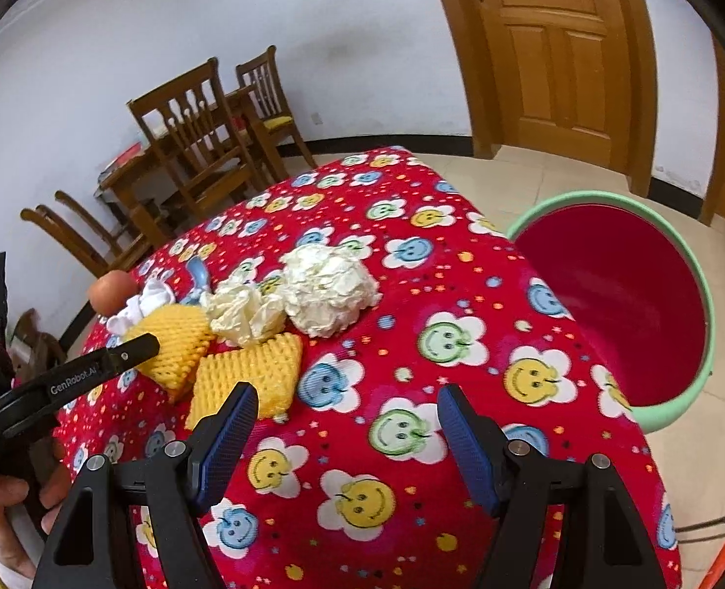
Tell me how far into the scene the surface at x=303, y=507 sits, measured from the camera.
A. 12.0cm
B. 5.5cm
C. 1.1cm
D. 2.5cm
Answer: A
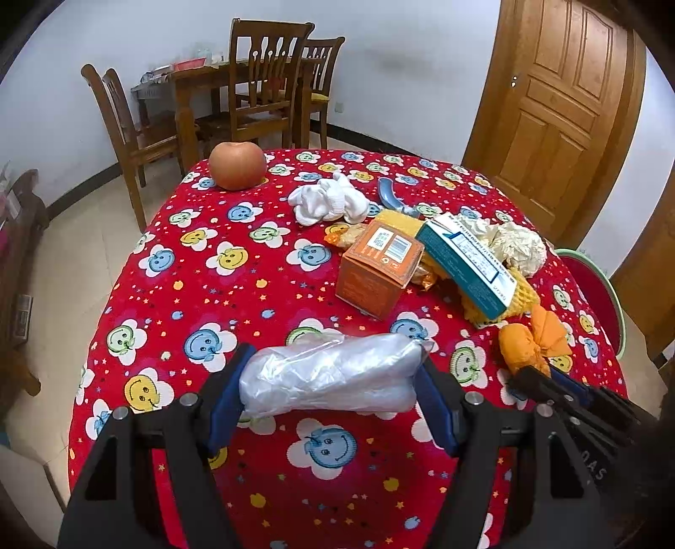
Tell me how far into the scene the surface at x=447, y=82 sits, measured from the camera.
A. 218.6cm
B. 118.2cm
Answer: B
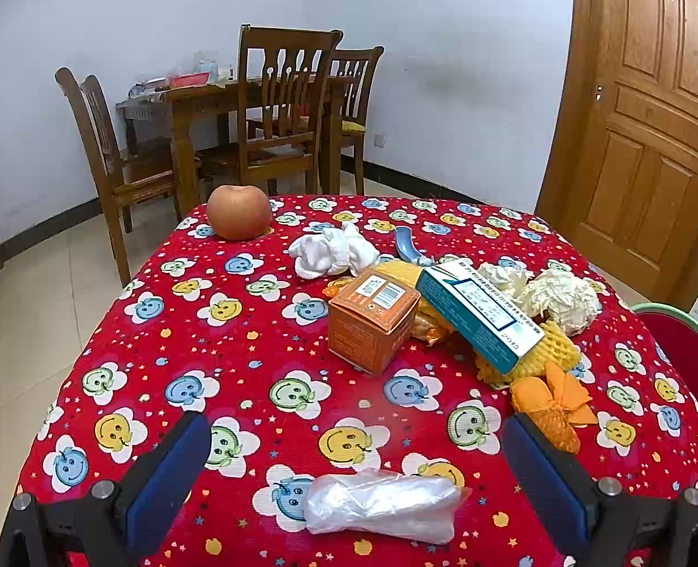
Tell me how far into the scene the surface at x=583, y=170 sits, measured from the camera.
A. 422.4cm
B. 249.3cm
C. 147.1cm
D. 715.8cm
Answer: C
